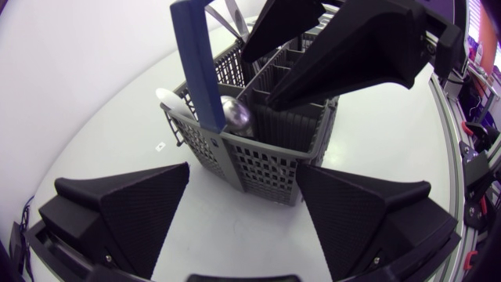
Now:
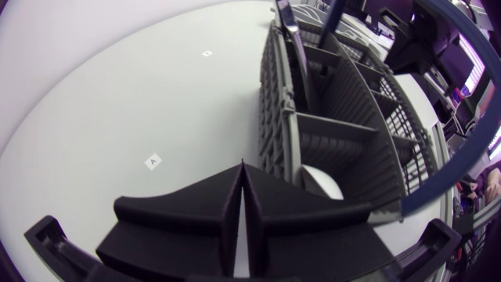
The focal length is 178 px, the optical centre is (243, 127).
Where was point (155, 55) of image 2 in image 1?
[162, 83]
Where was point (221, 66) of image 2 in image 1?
hidden
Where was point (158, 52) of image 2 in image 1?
[164, 81]
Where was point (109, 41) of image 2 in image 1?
[127, 80]
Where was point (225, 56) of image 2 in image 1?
hidden
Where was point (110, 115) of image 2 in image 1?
[134, 127]
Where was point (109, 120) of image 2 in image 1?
[134, 129]
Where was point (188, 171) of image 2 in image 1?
[181, 148]
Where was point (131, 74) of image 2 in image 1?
[146, 99]
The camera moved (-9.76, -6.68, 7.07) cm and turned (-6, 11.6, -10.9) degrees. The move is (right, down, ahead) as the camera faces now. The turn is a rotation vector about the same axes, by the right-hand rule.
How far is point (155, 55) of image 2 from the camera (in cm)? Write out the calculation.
Same point in image 1: (162, 83)
Lens distortion: too large to triangulate
Estimated depth ~ 30.9 cm
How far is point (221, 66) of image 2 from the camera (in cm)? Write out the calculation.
Same point in image 1: hidden, so can't triangulate
Estimated depth ~ 30.2 cm
